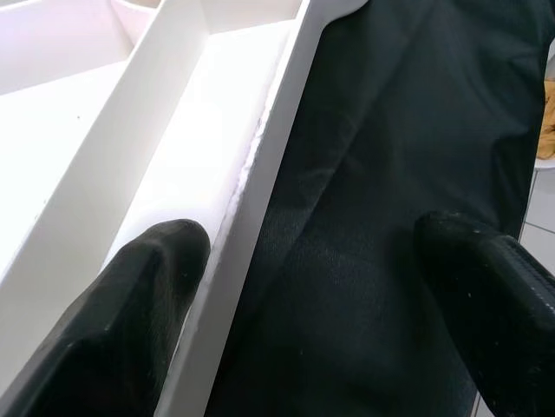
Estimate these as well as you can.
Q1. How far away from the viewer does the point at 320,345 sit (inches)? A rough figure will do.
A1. 4

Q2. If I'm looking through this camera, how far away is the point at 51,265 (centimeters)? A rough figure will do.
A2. 10

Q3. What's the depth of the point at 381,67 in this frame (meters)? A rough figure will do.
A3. 0.15

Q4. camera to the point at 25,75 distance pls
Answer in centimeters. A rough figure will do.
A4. 17

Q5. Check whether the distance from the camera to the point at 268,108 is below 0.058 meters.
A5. nope

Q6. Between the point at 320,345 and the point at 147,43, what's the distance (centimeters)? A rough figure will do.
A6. 12

